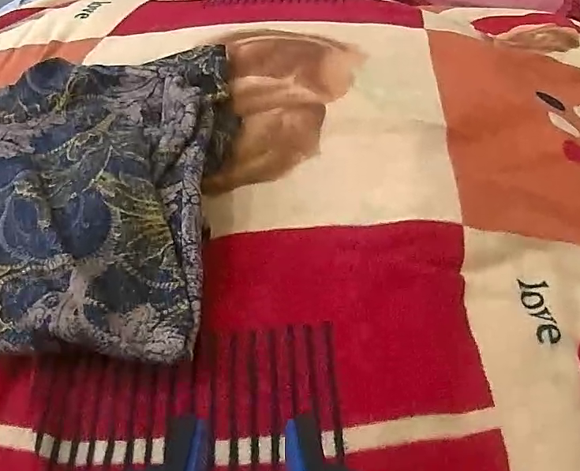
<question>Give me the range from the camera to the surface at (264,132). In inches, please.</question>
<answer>13.2 inches</answer>
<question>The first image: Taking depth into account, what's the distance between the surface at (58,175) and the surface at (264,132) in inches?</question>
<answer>5.6 inches</answer>
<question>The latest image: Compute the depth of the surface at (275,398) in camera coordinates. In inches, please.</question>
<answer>8.2 inches</answer>
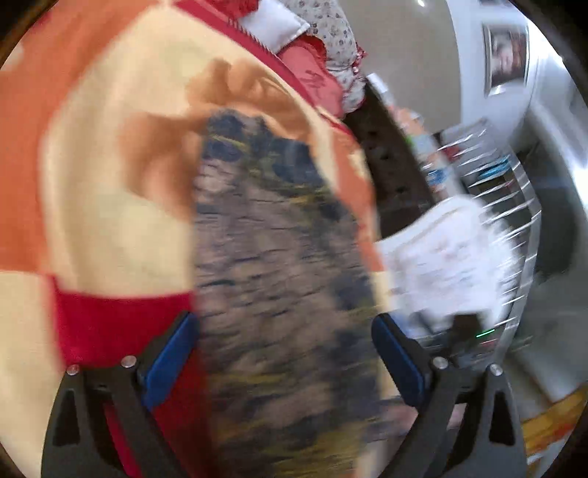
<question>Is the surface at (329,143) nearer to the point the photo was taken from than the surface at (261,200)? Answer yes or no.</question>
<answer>no</answer>
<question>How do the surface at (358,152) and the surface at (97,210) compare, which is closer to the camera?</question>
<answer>the surface at (97,210)</answer>
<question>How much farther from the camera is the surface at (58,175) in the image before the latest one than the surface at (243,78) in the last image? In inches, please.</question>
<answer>4.6 inches</answer>
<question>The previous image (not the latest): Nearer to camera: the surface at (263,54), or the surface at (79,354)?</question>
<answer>the surface at (79,354)</answer>
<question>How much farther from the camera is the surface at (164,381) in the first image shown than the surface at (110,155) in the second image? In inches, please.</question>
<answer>5.2 inches</answer>
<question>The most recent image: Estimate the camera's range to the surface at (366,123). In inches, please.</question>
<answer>42.7 inches</answer>
